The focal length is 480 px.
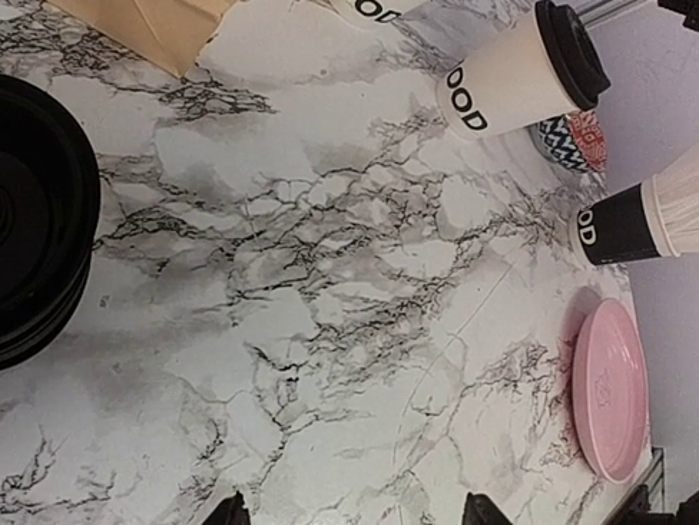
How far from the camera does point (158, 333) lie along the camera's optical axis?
198 mm

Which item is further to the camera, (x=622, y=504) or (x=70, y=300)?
(x=622, y=504)

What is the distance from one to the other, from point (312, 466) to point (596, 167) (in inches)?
17.13

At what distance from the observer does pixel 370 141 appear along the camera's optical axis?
0.313m

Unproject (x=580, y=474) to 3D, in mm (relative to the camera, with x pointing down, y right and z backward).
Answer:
(209, 230, -411)

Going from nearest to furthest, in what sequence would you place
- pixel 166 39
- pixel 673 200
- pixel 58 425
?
pixel 58 425 → pixel 166 39 → pixel 673 200

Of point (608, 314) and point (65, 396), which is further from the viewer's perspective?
point (608, 314)

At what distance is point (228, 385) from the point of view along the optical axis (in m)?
0.213

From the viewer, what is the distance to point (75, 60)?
19.4cm

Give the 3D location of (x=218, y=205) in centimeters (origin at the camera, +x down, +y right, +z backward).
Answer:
(-2.8, -6.4, -23.1)

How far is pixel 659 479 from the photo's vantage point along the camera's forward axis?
59.5cm

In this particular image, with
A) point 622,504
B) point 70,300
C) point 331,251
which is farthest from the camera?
point 622,504

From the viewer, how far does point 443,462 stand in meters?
0.290

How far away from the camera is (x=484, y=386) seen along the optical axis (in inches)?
13.14

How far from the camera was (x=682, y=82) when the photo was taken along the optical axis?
1.951 feet

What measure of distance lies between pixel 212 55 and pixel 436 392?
245 mm

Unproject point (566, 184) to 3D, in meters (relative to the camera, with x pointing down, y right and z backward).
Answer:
(-0.091, 0.252, -0.520)

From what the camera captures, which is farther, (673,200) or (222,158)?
(673,200)

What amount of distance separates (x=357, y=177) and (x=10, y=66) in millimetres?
206

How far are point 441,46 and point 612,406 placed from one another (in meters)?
0.420

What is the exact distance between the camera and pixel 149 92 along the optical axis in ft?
0.714

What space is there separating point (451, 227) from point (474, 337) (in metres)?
0.082

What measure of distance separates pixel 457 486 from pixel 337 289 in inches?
6.25
